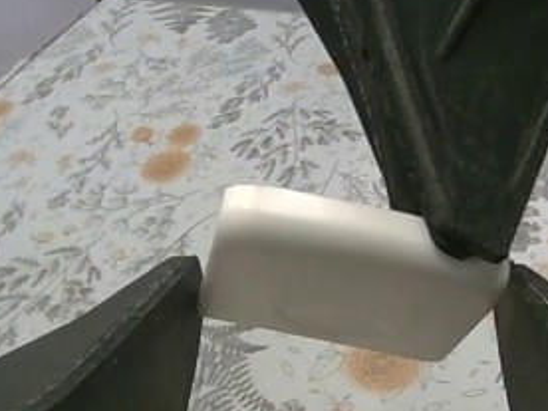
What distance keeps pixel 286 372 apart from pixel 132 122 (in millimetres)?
315

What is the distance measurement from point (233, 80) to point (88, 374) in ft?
2.092

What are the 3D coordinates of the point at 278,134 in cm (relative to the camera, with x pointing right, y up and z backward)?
(0.5, 5.9, -64.4)

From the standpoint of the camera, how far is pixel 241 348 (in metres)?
0.488

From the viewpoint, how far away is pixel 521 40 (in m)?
0.137

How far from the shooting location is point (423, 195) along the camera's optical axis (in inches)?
4.87

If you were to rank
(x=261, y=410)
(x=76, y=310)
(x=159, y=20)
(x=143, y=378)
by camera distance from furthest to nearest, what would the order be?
(x=159, y=20)
(x=76, y=310)
(x=261, y=410)
(x=143, y=378)

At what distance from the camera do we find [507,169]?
0.125 meters

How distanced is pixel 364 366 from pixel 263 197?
0.354 metres

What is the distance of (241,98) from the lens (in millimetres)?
692

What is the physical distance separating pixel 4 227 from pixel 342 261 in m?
0.542

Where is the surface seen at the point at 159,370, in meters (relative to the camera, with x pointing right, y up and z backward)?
(-0.017, -0.024, -0.119)

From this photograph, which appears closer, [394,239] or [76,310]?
[394,239]

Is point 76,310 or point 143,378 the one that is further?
point 76,310

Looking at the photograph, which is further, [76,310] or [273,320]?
[76,310]

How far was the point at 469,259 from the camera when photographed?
125mm

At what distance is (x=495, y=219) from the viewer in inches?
4.77

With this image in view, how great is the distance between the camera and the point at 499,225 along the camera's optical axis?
121 mm

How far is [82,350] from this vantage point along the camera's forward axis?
0.323 ft

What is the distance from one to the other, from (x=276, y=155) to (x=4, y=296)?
22.2cm

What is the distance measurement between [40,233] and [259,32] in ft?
0.987

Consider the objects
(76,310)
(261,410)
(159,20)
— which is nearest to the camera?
(261,410)

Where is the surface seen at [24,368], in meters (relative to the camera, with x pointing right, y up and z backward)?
(-0.029, -0.019, -0.094)
